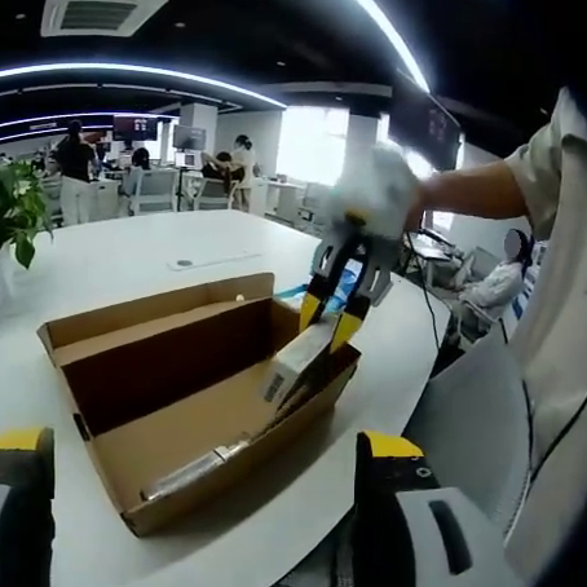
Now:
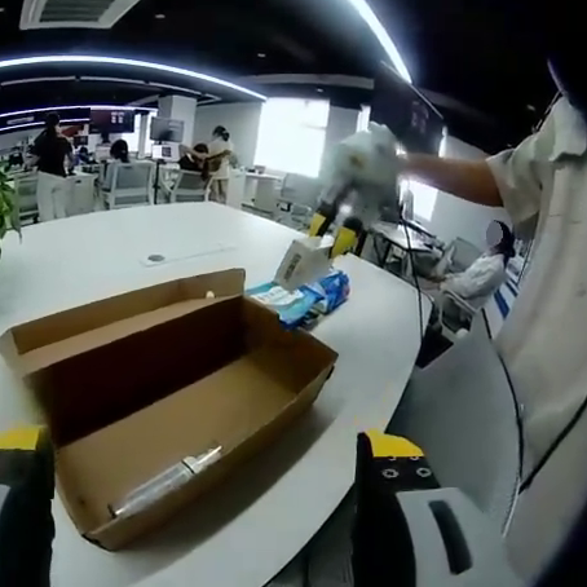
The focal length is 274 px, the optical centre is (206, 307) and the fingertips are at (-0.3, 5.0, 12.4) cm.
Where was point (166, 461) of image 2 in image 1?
[198, 450]
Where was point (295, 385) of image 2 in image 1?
[319, 383]
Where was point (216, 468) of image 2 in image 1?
[244, 458]
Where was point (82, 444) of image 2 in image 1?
[115, 433]
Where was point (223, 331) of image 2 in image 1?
[252, 332]
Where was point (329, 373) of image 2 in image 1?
[352, 371]
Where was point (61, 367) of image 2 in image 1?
[95, 361]
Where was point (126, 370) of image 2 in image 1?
[160, 364]
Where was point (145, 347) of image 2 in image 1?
[180, 342]
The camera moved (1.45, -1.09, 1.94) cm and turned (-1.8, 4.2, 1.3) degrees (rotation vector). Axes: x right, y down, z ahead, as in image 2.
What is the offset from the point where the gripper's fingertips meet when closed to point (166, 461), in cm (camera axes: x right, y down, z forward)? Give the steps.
In image 1: (198, 450)
Lens distortion: too large to triangulate
Depth ≈ 24.2 cm
Right of the camera ≈ -4.1 cm
Down from the camera ≈ 15.4 cm
From the fingertips = (right, down, depth) - fingertips = (-4.1, 15.4, 24.2) - (-0.3, 5.0, 12.4) = (-3.8, 10.4, 11.8) cm
If I closed now, would that point be between the fingertips? no
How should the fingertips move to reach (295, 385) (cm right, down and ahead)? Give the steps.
In image 1: (319, 383)
Lens distortion: too large to triangulate
Depth ≈ 33.2 cm
Right of the camera ≈ 11.5 cm
Down from the camera ≈ 10.1 cm
From the fingertips = (right, down, depth) - fingertips = (11.5, 10.1, 33.2) - (-0.3, 5.0, 12.4) = (11.8, 5.1, 20.8) cm
If I closed now, would that point be between the fingertips? no
